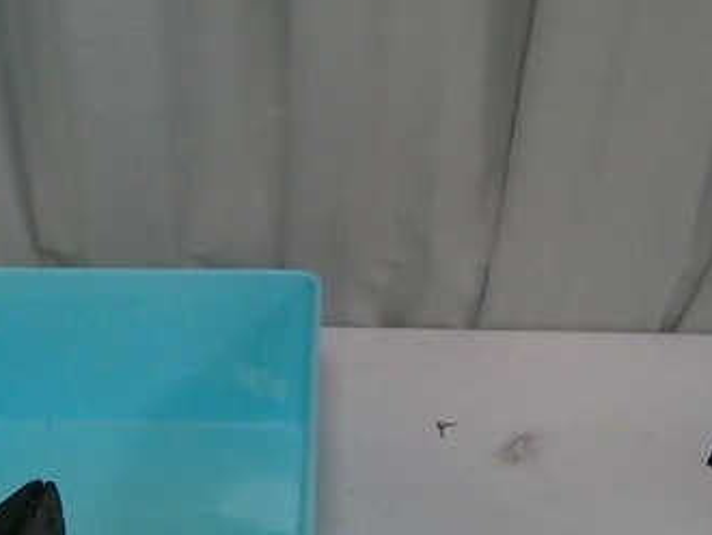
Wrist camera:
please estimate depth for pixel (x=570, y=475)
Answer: Roughly 48.6 cm
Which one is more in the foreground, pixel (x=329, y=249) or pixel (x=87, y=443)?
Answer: Pixel (x=87, y=443)
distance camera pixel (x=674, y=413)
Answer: Roughly 53.9 cm
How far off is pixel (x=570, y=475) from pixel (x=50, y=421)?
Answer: Roughly 30.4 cm
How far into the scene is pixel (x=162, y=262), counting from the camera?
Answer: Roughly 56.9 cm
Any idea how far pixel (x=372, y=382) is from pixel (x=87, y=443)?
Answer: Roughly 18.2 cm
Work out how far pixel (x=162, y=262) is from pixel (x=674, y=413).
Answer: Roughly 34.1 cm
